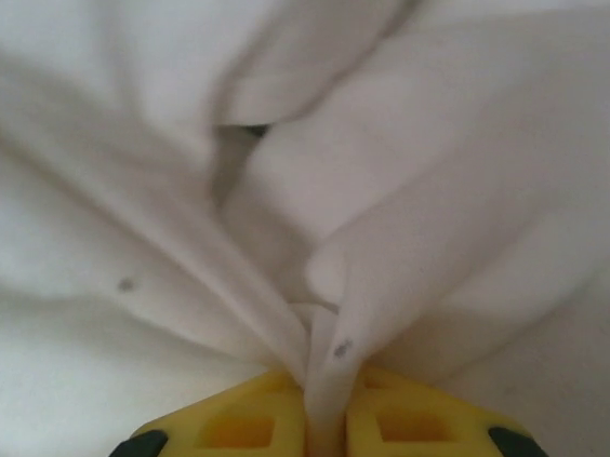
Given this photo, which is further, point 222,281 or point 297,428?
point 222,281

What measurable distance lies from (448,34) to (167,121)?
0.252ft

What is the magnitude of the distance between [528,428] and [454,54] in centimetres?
8.9

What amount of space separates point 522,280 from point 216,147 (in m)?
0.08

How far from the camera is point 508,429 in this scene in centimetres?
6.2

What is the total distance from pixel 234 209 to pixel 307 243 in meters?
0.02

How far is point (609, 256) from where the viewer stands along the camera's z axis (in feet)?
0.31

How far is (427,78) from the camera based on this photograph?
10.5cm

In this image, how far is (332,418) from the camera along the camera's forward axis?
0.07 metres

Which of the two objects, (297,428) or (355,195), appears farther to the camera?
(355,195)

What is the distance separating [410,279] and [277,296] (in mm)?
29

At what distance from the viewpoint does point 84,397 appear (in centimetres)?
10.2

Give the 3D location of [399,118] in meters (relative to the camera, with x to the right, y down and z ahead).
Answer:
(0.023, -0.027, 0.104)

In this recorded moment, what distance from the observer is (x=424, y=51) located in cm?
10.8

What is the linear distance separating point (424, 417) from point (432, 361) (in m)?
0.02

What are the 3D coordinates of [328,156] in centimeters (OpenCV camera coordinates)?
(0.6, -1.8, 10.5)

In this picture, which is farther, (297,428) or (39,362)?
(39,362)

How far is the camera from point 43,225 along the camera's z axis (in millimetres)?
109

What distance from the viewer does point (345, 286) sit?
89 millimetres

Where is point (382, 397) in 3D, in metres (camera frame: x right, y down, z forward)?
(0.013, 0.029, 0.073)

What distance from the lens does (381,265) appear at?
0.09 m
